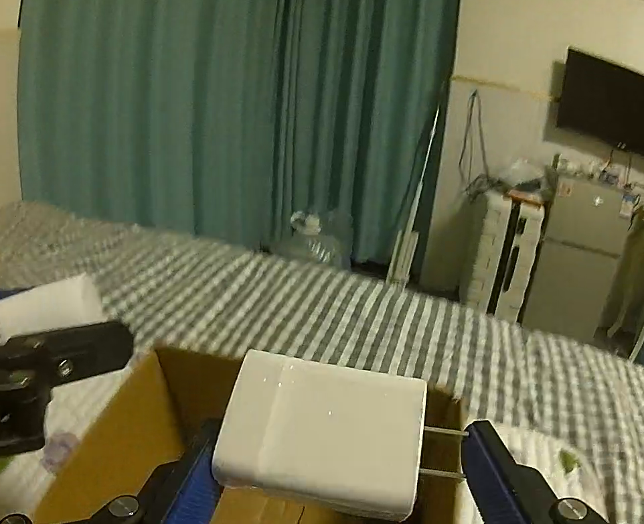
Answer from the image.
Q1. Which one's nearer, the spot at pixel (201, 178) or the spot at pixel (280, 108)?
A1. Of the spot at pixel (201, 178) and the spot at pixel (280, 108), the lower depth value goes to the spot at pixel (201, 178).

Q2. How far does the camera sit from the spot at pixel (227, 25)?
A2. Judging by eye, the spot at pixel (227, 25) is 1.60 meters from the camera.

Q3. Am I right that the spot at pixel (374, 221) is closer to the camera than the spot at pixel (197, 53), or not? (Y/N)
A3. N

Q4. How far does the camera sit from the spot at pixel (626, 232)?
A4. The spot at pixel (626, 232) sits 1.51 meters from the camera.

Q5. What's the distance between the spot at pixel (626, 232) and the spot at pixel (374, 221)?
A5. In the real scene, the spot at pixel (626, 232) and the spot at pixel (374, 221) are separated by 1.36 meters, point to point.

